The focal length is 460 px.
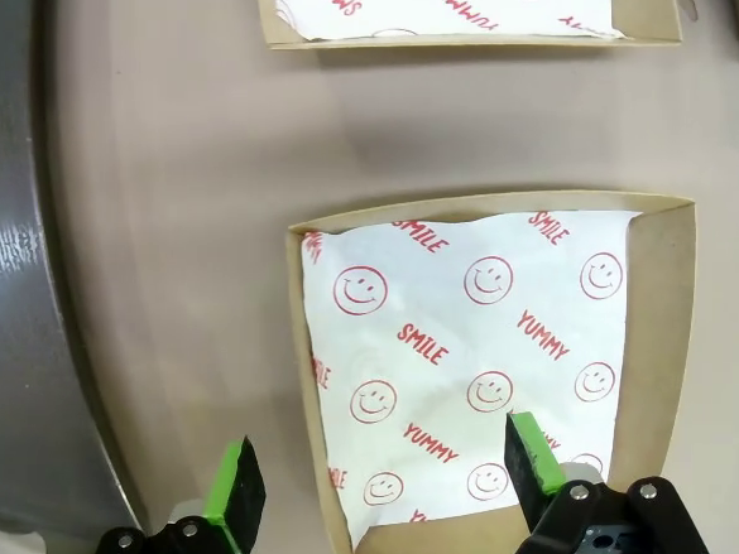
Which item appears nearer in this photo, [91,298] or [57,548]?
[91,298]

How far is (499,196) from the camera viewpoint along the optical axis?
0.14m

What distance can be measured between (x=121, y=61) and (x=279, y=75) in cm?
6.3

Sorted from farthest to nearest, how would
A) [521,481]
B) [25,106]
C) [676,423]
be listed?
[676,423], [25,106], [521,481]

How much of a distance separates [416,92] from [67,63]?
0.14 metres

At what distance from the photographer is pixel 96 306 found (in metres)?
0.16

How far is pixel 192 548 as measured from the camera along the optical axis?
78mm

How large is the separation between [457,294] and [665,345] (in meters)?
0.08

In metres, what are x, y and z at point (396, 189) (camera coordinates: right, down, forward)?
(0.009, -0.029, 0.153)

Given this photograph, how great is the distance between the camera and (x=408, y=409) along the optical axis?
6.76 inches

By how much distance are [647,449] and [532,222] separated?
4.23 inches

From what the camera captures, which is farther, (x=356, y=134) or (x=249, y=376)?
(x=249, y=376)

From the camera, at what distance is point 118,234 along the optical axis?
156mm

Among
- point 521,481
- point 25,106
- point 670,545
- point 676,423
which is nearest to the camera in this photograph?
point 670,545

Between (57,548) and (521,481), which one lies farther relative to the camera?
(57,548)

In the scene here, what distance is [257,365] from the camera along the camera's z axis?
0.550ft

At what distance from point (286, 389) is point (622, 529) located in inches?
5.01

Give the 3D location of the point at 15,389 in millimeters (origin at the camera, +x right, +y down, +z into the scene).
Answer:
(-170, 53, 168)

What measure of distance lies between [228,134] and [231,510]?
0.12 m

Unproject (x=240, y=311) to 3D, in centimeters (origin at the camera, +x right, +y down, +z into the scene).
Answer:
(-4.7, 1.2, 16.3)

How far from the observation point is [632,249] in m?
0.16

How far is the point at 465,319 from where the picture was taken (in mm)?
163

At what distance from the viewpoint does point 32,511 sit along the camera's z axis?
0.616 feet
